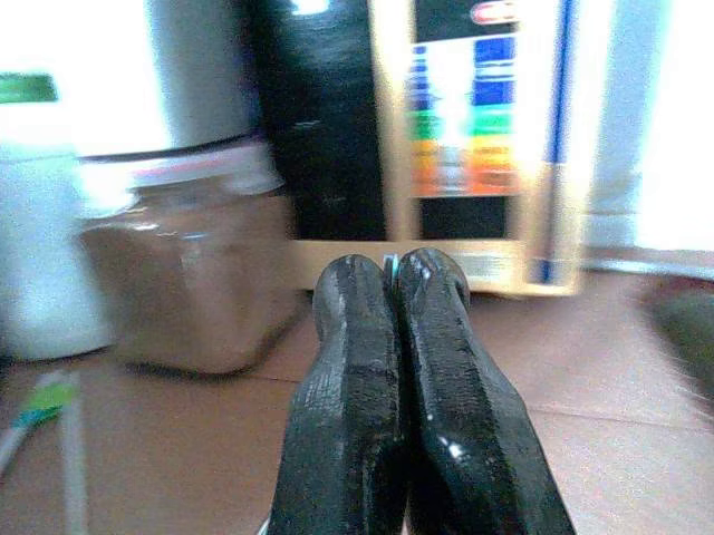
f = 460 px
> What's the distance from my viewpoint to the brown jar seen at (191, 273)? I need it in cm. No need to be exact. Just the number.
26
> Find out if pixel (432, 225) is farther than 80 centimeters from the camera
nope
> farther from camera: pixel (301, 134) than pixel (438, 304)?
yep
> In this picture, how far from the camera is pixel (279, 182)? I need it in cm. No need to be exact. Just the number.
33
